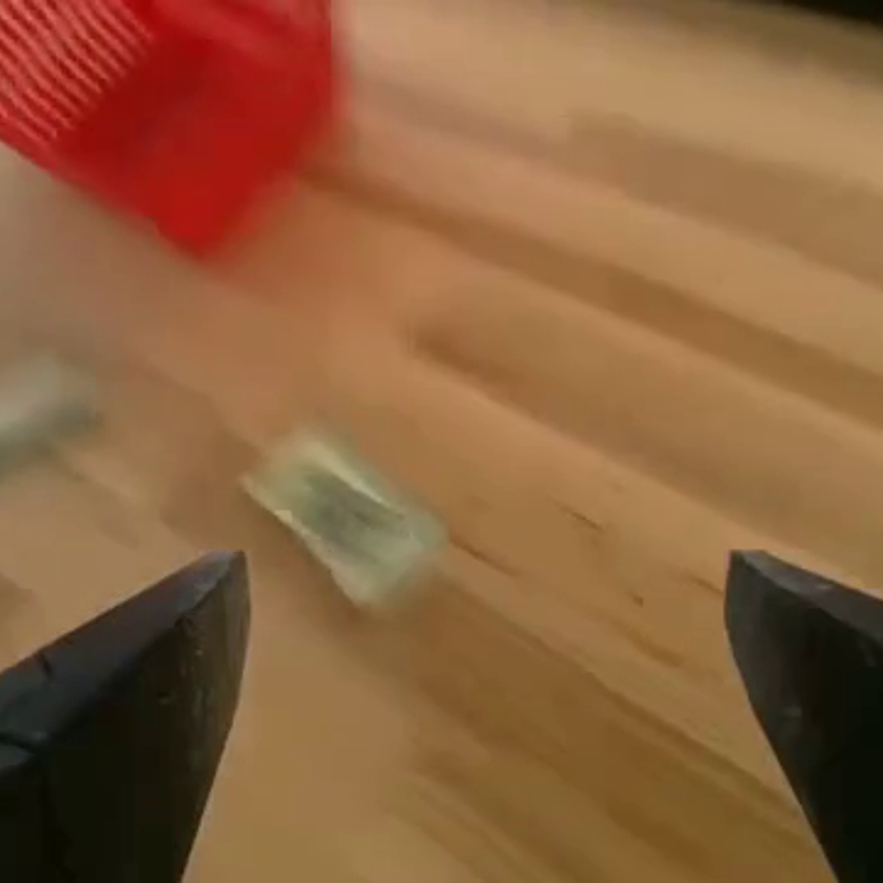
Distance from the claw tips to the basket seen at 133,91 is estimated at 31 cm.
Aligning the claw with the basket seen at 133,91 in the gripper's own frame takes 13 cm left and 8 cm up.
